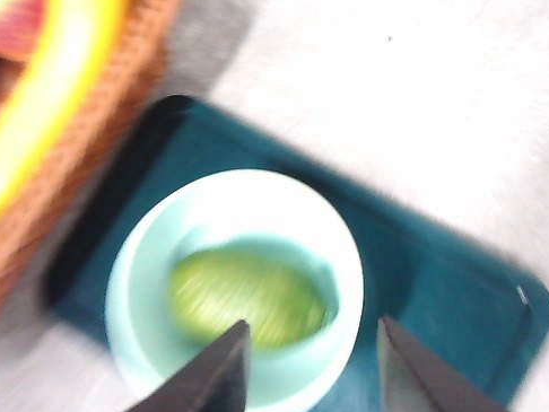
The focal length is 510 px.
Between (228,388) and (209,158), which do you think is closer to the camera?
(228,388)

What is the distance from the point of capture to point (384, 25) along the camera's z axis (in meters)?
0.304

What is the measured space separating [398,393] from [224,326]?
0.498 feet

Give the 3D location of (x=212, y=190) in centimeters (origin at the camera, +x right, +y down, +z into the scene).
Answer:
(-3.0, -0.8, 25.5)

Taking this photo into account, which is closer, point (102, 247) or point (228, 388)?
point (228, 388)

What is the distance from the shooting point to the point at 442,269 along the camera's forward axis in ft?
0.886

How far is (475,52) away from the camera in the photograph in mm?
290

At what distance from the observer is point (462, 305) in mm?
264

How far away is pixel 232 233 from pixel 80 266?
0.110m

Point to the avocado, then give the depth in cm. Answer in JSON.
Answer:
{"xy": [245, 297], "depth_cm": 24.0}

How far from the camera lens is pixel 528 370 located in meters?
0.253

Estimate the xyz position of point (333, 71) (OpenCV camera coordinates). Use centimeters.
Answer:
(3.6, -8.1, 30.7)

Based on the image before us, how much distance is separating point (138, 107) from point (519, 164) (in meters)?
0.225

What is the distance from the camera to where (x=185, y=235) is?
27.0cm

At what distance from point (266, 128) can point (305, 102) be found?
0.094ft

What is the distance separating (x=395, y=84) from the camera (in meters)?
0.297

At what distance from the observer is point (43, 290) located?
1.056 ft

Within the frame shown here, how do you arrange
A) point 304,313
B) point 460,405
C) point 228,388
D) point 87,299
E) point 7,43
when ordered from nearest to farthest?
point 460,405
point 228,388
point 304,313
point 7,43
point 87,299
